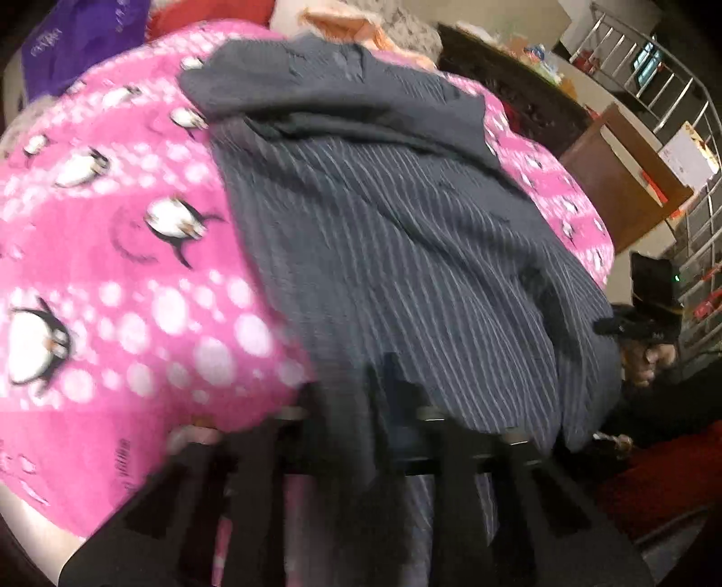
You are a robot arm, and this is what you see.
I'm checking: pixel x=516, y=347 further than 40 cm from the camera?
No
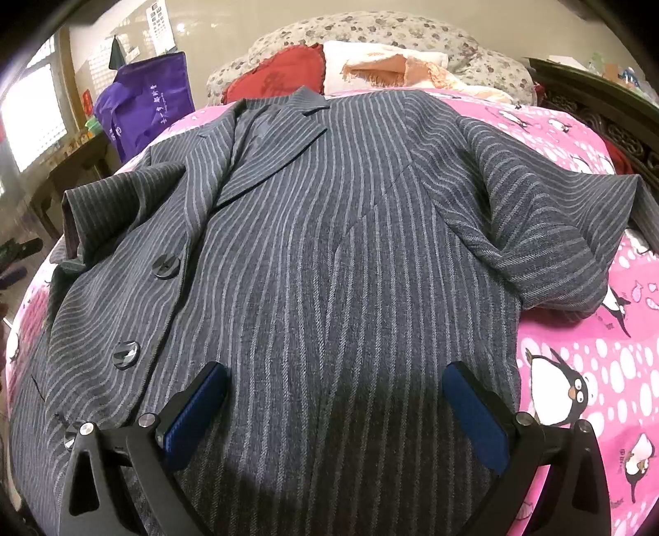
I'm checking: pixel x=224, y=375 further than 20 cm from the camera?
No
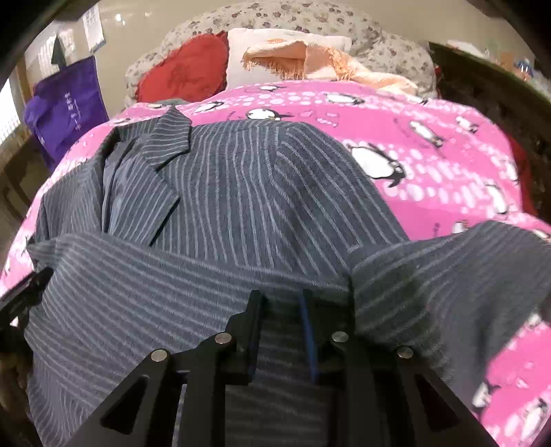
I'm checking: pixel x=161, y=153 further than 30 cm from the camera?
No
